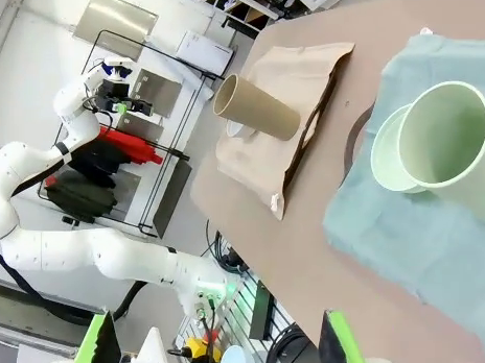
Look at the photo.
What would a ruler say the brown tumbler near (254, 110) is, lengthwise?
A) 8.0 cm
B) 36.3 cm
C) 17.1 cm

C) 17.1 cm

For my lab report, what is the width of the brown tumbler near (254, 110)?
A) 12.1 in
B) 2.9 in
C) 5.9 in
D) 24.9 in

B) 2.9 in

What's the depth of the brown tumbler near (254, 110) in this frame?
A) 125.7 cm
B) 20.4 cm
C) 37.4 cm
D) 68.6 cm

D) 68.6 cm

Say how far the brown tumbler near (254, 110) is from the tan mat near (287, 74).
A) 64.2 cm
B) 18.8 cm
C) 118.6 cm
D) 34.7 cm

B) 18.8 cm

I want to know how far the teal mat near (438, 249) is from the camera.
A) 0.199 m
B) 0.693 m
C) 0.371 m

C) 0.371 m

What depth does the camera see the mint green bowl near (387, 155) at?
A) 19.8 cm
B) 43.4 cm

B) 43.4 cm

